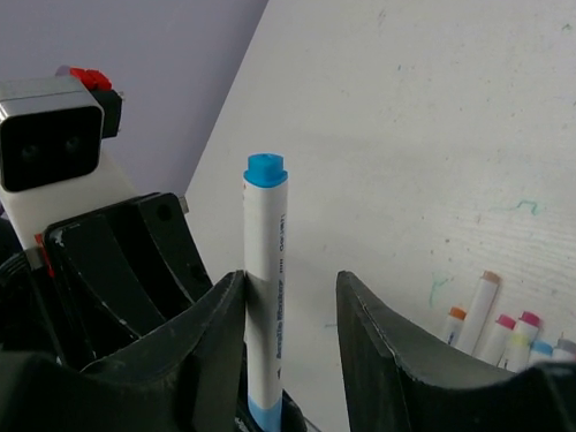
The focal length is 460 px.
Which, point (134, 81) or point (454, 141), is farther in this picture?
point (134, 81)

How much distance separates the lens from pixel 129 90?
70.7 centimetres

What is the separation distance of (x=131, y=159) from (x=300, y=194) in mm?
347

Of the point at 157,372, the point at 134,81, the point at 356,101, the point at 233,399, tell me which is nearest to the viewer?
the point at 157,372

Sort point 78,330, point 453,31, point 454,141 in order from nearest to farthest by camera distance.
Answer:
1. point 78,330
2. point 454,141
3. point 453,31

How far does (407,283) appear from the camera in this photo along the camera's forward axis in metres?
0.370

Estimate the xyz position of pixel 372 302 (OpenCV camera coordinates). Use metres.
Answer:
(0.022, 0.023, 0.118)

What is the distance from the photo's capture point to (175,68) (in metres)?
0.741

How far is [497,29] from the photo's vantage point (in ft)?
1.276

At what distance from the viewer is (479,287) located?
1.031 ft

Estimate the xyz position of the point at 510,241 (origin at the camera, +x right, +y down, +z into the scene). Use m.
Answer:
(0.158, 0.018, 0.318)

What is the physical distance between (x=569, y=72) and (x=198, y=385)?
36.0 centimetres

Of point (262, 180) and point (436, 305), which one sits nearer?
point (262, 180)

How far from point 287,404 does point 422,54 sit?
0.382 m

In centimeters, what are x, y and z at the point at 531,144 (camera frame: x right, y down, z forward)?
(18.0, -5.3, 33.1)

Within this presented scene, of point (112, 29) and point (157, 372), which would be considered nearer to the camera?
point (157, 372)

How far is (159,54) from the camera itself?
2.369 feet

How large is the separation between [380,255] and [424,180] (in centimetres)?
7.6

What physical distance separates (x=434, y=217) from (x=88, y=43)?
1.852ft

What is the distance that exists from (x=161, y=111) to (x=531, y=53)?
558 mm

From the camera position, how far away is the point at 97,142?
0.205m

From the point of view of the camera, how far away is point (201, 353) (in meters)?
0.085

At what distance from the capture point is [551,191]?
30.8 centimetres
